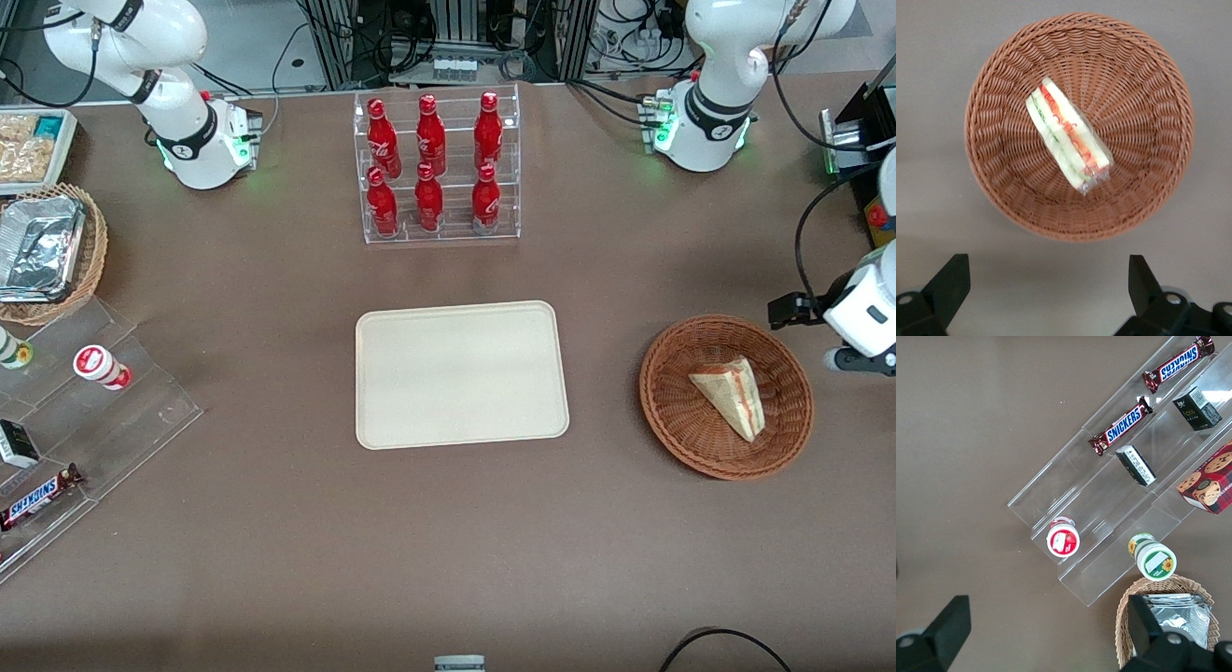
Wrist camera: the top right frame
- object width the basket at x=1147, y=104 (centimeters): 28.5
- the sandwich at x=1067, y=136 depth (from camera) (centimeters): 30.1
- distance from camera to the basket at x=1147, y=104 (centimeters): 37.2
